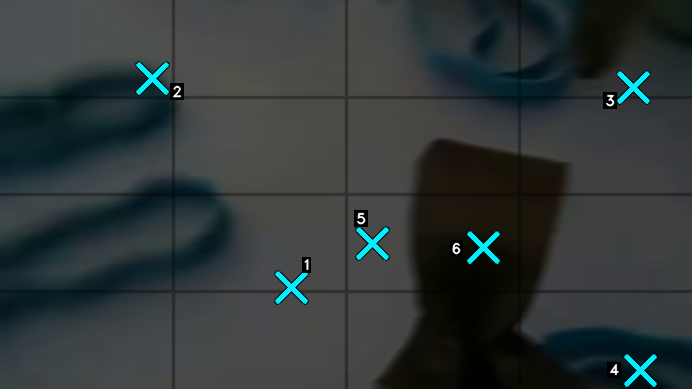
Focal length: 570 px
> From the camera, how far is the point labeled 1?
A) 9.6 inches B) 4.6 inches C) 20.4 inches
A)
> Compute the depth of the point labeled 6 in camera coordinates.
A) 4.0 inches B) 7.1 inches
A)
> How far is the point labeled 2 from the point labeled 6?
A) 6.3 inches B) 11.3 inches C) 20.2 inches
B)
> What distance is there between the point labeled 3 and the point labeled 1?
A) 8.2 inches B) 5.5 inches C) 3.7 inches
A)
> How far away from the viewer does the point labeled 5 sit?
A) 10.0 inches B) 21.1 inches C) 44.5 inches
A)
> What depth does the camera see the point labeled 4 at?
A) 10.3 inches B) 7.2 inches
B)
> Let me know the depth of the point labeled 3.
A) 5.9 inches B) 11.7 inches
B)
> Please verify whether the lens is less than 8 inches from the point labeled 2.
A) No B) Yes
A)
